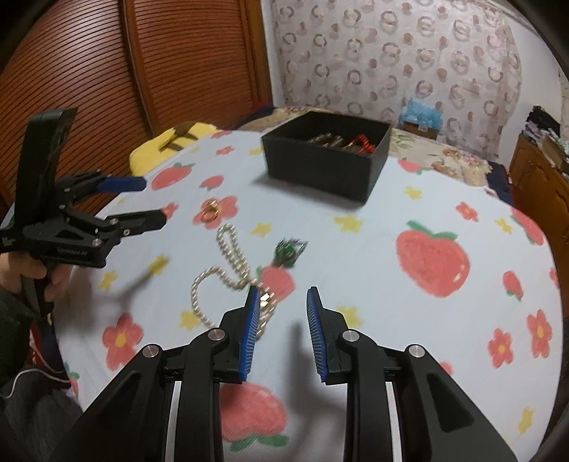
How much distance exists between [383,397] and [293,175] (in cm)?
23.3

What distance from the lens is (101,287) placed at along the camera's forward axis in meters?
0.179

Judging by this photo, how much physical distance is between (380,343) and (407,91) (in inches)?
81.76

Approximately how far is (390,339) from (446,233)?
0.429 ft

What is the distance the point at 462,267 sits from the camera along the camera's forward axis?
150 millimetres

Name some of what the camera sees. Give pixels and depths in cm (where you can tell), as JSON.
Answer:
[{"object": "box", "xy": [320, 170], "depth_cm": 22.0}, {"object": "ring", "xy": [210, 213]}]

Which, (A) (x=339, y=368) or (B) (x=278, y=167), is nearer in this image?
(A) (x=339, y=368)

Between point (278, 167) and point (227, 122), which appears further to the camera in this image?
point (227, 122)

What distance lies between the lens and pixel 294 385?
115 mm

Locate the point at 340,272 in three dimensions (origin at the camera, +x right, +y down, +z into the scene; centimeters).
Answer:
(4.5, 2.6, 16.8)

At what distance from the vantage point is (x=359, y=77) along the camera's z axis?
58.04 inches

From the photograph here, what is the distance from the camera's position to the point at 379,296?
0.148m

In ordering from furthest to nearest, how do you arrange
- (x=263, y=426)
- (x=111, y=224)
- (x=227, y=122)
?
1. (x=227, y=122)
2. (x=111, y=224)
3. (x=263, y=426)

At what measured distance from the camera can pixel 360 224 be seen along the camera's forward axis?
20.0 cm

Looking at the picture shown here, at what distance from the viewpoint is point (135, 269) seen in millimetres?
193

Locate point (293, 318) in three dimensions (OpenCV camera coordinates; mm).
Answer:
(7, 55, 147)

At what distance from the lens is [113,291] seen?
175 millimetres
